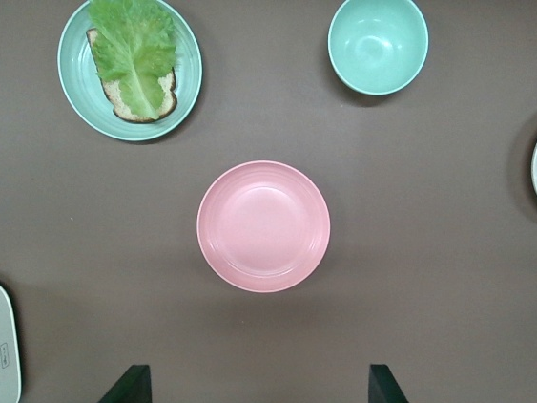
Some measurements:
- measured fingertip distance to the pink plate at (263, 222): 419 millimeters.
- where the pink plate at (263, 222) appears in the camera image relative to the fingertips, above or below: Above.
